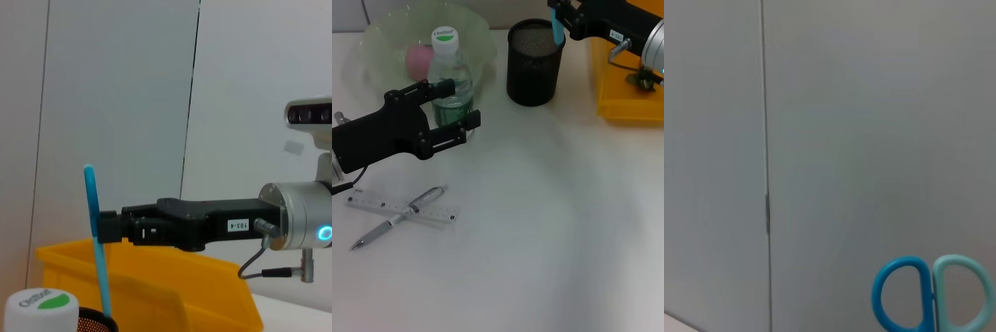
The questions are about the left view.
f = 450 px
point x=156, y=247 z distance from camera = 57 cm.
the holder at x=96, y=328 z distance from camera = 38 cm.
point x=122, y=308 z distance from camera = 44 cm.
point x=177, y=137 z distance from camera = 84 cm.
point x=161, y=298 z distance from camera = 41 cm.
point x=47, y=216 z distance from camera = 54 cm.
